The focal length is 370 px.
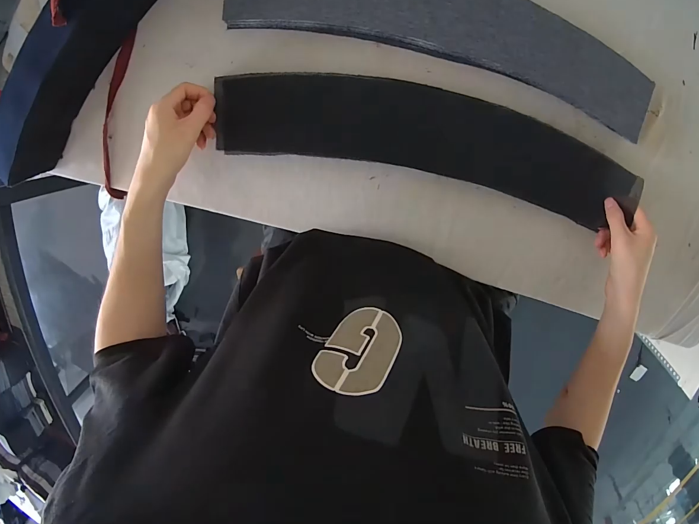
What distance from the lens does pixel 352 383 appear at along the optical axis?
9.56 inches

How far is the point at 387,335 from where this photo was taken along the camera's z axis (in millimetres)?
295

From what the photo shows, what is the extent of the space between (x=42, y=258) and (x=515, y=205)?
216.2cm

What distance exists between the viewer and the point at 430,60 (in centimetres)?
34.4

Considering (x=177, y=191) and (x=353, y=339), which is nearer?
(x=353, y=339)

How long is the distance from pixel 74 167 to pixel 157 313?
29.4 centimetres

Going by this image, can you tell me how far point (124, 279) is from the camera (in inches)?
12.27

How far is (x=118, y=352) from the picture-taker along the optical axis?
0.976ft

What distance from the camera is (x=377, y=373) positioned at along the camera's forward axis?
258 millimetres

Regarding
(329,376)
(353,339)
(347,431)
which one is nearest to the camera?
(347,431)

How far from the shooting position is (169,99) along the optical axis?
32.2cm

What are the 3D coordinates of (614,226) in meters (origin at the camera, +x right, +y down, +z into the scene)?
(0.298, -0.041, 0.328)

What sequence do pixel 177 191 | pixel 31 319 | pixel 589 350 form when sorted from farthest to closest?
pixel 31 319 > pixel 177 191 > pixel 589 350

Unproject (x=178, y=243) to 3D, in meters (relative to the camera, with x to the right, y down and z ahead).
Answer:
(-0.618, -0.070, 1.227)

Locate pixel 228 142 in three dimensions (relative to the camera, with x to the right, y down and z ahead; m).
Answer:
(-0.132, -0.133, 0.375)

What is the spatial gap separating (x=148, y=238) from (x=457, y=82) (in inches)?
14.11

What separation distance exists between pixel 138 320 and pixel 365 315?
0.723 ft

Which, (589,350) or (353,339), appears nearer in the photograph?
(353,339)

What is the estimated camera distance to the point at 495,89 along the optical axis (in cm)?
34.0

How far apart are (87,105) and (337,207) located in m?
0.383

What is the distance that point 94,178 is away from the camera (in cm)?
41.5

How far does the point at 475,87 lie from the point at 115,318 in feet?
1.451
